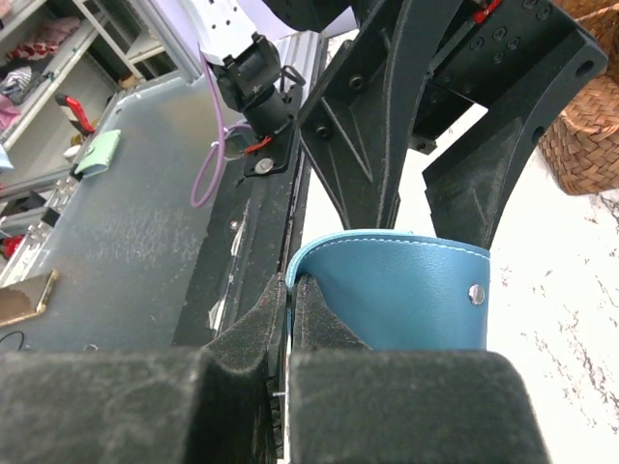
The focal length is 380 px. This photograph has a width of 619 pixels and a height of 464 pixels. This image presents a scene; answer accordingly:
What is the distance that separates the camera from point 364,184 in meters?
0.160

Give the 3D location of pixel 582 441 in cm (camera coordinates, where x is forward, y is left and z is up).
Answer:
(25.3, -18.3, -14.0)

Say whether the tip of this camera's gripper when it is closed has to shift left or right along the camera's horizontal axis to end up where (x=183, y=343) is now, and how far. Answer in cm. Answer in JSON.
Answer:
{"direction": "left", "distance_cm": 14.2}

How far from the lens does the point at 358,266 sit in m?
0.139

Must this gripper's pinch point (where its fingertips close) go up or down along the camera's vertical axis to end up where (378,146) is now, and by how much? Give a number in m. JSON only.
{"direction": "up", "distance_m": 0.055}

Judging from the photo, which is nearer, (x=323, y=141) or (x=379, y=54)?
(x=379, y=54)

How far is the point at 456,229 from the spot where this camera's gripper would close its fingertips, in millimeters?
87

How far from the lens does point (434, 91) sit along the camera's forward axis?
18.1 centimetres

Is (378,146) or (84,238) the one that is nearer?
(378,146)

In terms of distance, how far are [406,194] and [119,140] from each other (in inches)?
26.39

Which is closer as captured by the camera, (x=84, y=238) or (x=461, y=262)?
(x=461, y=262)

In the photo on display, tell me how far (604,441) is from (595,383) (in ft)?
0.121

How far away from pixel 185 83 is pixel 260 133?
383mm

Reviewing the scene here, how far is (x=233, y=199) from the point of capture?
1.783 feet

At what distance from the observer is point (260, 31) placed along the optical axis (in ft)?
2.511

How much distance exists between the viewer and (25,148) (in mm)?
2144

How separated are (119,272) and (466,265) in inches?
21.29

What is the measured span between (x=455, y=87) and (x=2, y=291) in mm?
765

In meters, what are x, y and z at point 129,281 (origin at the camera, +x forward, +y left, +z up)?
(0.537, 0.261, -0.067)

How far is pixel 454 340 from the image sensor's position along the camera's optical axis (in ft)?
0.469

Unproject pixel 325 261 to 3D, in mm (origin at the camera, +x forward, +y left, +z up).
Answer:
(138, -5, -10)

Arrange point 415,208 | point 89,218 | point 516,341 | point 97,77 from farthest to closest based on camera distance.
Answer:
1. point 97,77
2. point 89,218
3. point 415,208
4. point 516,341

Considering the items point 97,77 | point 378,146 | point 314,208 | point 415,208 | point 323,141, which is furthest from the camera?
point 97,77

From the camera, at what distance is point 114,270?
0.565 metres

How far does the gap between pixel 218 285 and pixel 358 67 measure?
35.7 cm

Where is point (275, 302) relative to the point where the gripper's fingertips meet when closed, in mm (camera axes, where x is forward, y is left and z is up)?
(-37, 5, 0)

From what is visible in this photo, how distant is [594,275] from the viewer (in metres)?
0.306
